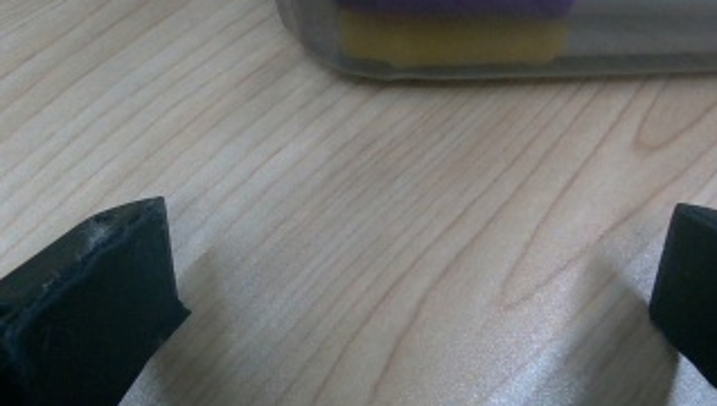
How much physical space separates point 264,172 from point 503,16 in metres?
0.060

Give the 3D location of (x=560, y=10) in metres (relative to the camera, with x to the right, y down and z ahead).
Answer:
(0.039, -0.037, 0.093)

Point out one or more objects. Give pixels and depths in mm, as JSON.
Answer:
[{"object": "light wooden table", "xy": [364, 271], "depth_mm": 101}]

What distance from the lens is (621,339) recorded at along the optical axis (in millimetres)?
94

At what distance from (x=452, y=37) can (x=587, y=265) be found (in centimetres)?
5.6

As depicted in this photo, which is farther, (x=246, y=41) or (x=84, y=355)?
(x=246, y=41)

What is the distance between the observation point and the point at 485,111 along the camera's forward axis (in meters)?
0.117

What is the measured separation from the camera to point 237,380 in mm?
92

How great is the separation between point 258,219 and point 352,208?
0.067ft

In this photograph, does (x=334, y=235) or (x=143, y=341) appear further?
(x=334, y=235)

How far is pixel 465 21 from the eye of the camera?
0.100m

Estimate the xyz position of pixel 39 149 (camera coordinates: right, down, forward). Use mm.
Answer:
(-73, -12, 112)

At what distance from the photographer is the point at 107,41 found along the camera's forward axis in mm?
125

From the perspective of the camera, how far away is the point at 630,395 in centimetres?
9.0

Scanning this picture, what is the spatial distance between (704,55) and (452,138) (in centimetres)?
6.2

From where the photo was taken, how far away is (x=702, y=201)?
0.351 ft

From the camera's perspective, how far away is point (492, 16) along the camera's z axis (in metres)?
0.099

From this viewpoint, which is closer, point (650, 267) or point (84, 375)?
point (84, 375)
